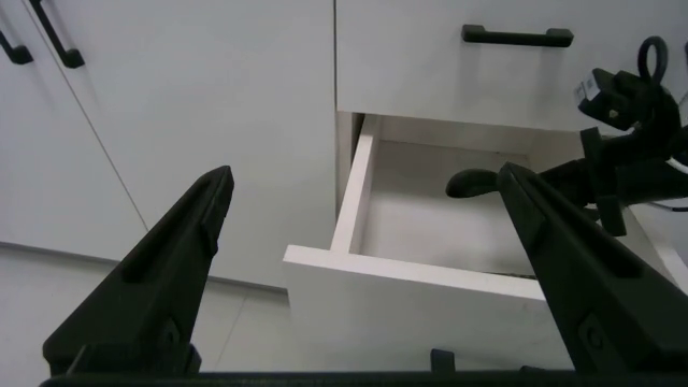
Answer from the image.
Quick sanity check: the drawer @ 409,281 more than 35 cm out from the camera?
Answer:
No.
Give the depth of the surface at 581,277 relative to the camera. Round it.
Answer:
9 cm.
I'd like to know how much farther the surface at 88,62 is than the surface at 527,69 from where the camera is. Round it.
Answer:
9 cm.
